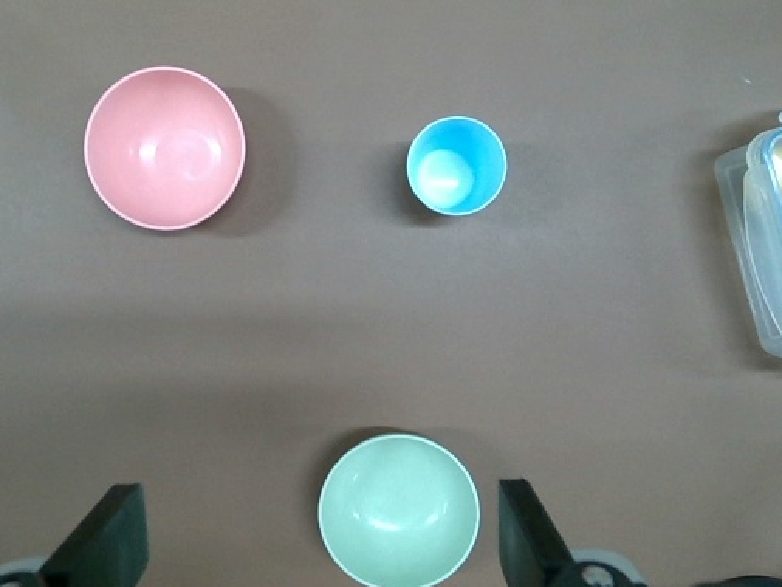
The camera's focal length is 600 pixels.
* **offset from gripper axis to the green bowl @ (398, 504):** 4.6 cm right / 19.5 cm down.
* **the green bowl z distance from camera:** 54.2 cm.
